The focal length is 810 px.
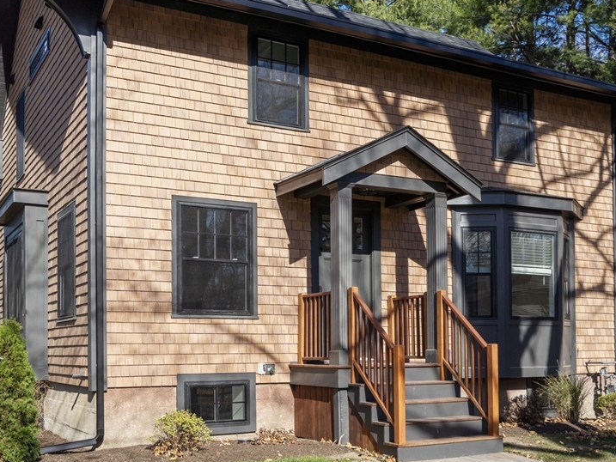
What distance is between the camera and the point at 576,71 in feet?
69.2

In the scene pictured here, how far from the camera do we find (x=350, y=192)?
1039cm

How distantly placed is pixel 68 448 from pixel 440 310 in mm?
5007

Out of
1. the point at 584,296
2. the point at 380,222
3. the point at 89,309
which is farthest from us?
the point at 584,296

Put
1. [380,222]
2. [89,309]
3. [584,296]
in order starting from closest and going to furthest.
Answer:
[89,309], [380,222], [584,296]

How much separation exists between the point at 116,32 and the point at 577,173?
8698 mm

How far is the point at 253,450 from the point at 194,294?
2.15 meters

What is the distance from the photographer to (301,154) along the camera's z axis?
11.6 metres

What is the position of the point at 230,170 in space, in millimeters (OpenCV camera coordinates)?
(-1051, -823, 10922)

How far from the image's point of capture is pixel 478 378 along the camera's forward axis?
10.5m

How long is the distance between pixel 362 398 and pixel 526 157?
6166 mm

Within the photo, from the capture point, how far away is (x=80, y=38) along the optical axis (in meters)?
9.88

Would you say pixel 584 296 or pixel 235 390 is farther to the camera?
pixel 584 296

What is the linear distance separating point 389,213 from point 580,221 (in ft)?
14.1

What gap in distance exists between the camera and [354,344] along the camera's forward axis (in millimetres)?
10201

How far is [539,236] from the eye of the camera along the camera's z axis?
13.1 meters

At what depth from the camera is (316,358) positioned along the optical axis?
1087 cm

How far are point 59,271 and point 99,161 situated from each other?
2.32m

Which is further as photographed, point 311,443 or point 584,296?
point 584,296

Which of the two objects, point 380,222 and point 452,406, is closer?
point 452,406

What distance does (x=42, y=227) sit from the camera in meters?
12.0

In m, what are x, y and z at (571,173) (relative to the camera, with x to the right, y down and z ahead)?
(4.72, -1.04, 14.58)

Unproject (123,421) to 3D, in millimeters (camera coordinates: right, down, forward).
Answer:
(-2233, 2299, 9766)
